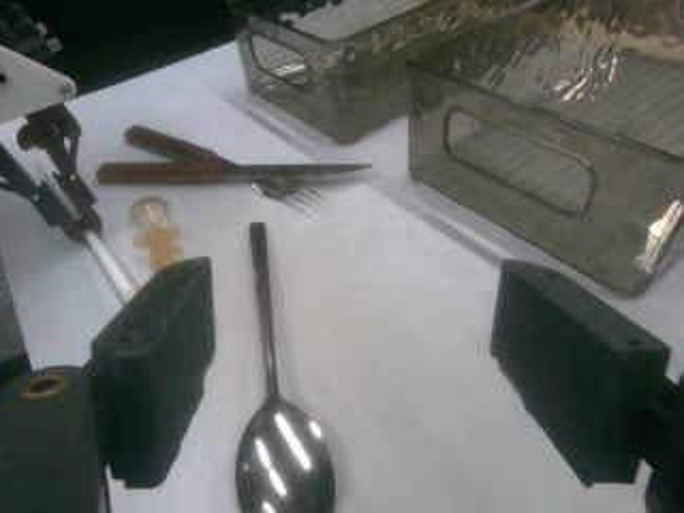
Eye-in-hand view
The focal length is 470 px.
How far does the metal spoon at (272, 428) lie from the point of view of this shot?
a. 18 centimetres b. 86 centimetres c. 40 centimetres
a. 18 centimetres

Along the viewing direction, how far away is point (187, 99)?
a. 43 centimetres b. 90 centimetres
a. 43 centimetres

How much distance separates the camera from point (670, 144)?
a. 16 centimetres b. 31 centimetres c. 4 centimetres d. 8 centimetres
b. 31 centimetres

What's the distance between point (291, 381) and the metal spoon at (272, 428)? (in cm) Roughly is fine.
3 centimetres

